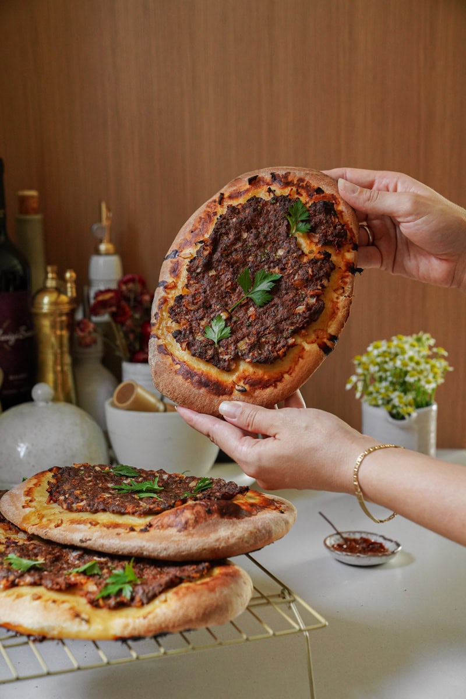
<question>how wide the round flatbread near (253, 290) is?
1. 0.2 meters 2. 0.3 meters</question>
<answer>1</answer>
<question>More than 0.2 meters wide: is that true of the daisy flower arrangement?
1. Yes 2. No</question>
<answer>2</answer>
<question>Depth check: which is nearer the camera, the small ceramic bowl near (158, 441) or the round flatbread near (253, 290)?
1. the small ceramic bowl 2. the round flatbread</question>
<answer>2</answer>
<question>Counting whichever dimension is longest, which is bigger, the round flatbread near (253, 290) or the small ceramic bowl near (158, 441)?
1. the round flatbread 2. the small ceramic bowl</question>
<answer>1</answer>
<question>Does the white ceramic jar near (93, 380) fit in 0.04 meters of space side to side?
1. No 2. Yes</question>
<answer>1</answer>
